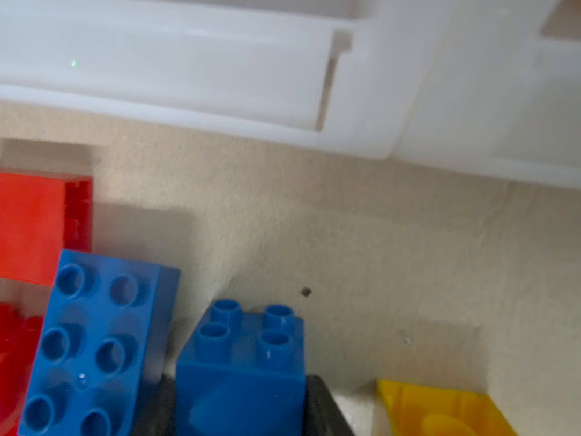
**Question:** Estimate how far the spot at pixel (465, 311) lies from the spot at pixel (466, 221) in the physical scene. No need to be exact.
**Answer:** 1 inch.

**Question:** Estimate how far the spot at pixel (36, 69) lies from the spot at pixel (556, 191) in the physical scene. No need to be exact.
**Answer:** 5 inches.

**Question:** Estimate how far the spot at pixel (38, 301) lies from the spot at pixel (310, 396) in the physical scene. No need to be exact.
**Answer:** 4 inches.

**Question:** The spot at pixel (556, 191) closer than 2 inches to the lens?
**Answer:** No.

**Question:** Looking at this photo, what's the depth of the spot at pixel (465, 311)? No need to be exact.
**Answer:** 5 inches.

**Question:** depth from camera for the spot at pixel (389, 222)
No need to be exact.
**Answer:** 4 inches.

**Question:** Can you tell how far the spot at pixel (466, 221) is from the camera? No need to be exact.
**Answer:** 4 inches.

